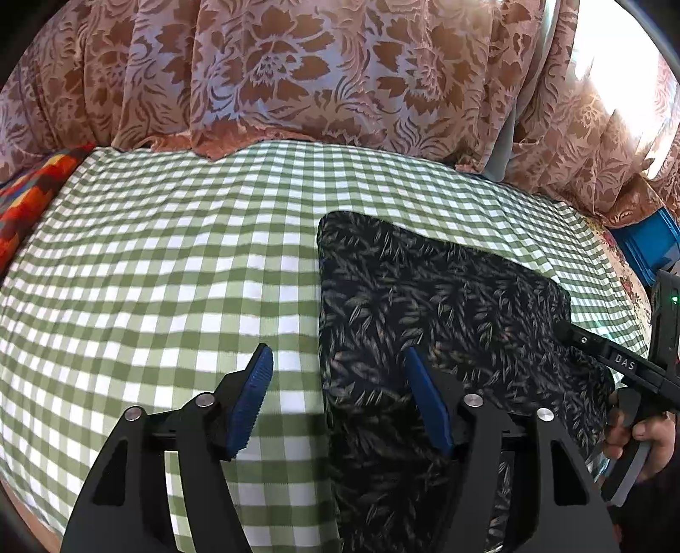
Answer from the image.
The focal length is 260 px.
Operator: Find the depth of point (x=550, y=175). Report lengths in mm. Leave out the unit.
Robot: 424
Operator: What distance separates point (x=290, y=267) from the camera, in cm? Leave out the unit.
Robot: 21.6
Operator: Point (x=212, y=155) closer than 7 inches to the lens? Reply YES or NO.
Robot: NO
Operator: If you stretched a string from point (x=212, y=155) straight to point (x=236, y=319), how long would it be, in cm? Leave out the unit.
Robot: 27.4
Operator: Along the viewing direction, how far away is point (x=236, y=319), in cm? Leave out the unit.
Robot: 17.7
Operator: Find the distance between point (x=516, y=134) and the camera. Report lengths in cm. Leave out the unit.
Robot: 35.9
